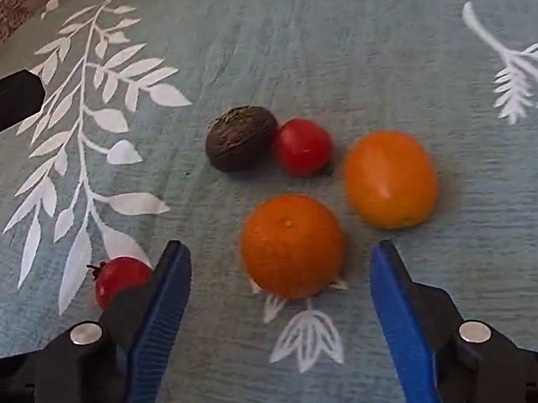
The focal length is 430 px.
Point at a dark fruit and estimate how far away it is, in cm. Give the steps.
Pixel: (240, 138)
Edge pixels: (213, 166), (268, 111)
Size in pixels = √((268 - 213)² + (166 - 111)²) = 78 px
Physical size ≈ 3.7 cm
Distance = focal length × physical size / size in pixels = 430 × 3.7 / 78 = 20.4 cm
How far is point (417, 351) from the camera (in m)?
0.075
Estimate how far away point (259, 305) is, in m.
0.165
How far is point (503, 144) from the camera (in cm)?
18.3
